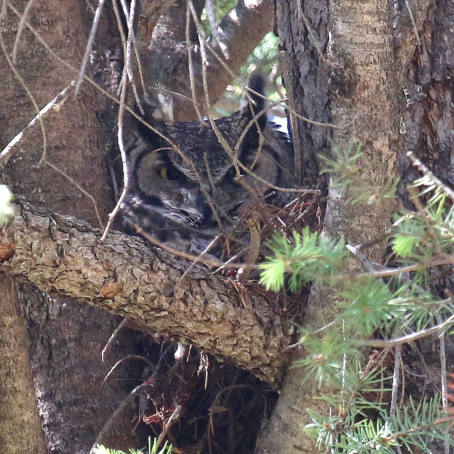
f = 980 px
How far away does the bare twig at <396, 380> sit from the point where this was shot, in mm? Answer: Roughly 815 millimeters.
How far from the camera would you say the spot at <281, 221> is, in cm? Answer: It's 101 centimeters away.
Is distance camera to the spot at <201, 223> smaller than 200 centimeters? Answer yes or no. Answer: yes
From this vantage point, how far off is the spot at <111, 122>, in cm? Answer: The camera is 120 centimeters from the spot at <111, 122>.
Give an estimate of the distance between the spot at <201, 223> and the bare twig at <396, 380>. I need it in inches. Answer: Straight line: 16 inches.
